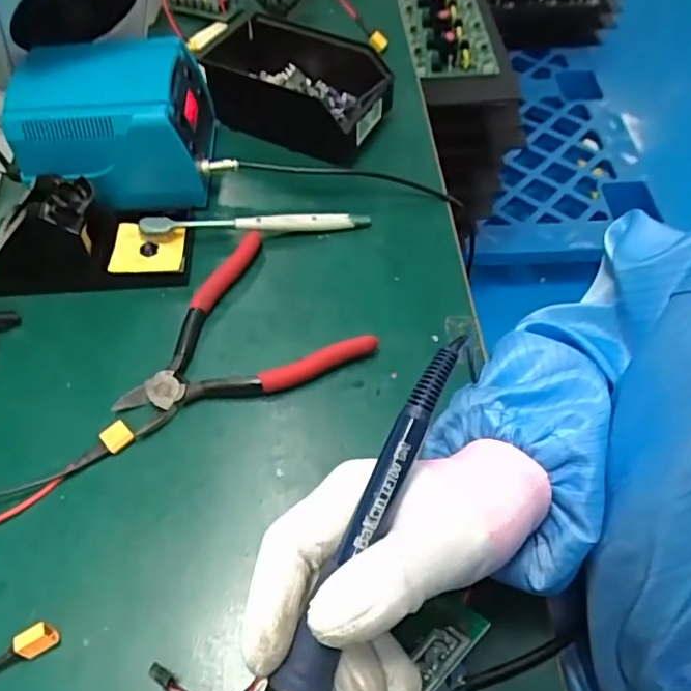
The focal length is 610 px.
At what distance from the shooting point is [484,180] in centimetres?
116.8

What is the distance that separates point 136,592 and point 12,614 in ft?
0.228

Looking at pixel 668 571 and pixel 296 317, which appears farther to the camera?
pixel 296 317

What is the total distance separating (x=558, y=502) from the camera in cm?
26.9

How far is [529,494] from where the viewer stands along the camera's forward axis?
25.5 centimetres

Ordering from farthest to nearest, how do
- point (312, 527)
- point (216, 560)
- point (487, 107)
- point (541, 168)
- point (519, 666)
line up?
point (541, 168), point (487, 107), point (216, 560), point (519, 666), point (312, 527)

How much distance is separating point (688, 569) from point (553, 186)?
4.829 feet

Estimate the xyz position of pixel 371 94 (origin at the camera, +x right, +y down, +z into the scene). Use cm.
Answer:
(2.5, -24.3, 59.0)

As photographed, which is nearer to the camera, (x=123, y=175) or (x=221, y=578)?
(x=221, y=578)

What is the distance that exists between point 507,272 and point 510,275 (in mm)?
17

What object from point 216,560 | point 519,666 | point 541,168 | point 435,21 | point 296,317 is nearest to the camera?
point 519,666

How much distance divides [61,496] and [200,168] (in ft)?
0.953

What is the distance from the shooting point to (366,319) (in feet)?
1.510

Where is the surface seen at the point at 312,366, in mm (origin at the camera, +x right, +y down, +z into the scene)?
(-23, 14, 418)

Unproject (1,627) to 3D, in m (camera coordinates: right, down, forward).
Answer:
(-0.193, 0.158, 0.339)

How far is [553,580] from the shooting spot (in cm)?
27.5

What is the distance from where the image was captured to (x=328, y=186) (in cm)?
53.9

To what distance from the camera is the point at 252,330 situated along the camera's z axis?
455mm

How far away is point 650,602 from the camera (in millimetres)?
262

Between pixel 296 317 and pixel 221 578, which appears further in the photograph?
pixel 296 317

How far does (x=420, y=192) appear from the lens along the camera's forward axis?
0.537 metres

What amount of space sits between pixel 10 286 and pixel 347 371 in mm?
276

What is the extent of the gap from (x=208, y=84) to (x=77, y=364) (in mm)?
288
